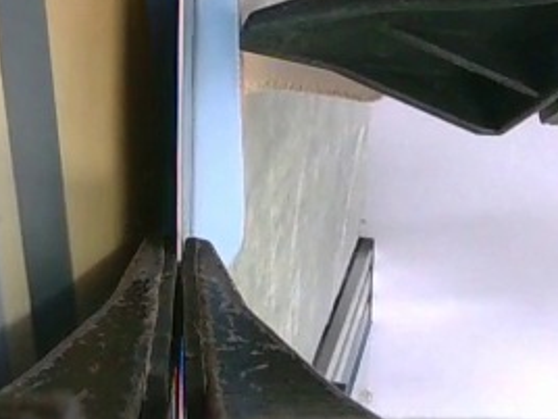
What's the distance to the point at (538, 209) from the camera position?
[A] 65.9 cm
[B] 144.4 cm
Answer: [A] 65.9 cm
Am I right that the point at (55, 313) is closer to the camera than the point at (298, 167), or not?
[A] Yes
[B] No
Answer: [A] Yes
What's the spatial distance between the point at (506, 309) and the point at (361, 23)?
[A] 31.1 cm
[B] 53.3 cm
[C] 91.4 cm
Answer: [B] 53.3 cm
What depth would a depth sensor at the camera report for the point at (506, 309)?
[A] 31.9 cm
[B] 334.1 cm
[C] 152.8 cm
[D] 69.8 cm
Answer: [D] 69.8 cm
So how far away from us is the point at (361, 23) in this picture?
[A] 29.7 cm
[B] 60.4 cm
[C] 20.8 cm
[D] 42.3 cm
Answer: [C] 20.8 cm
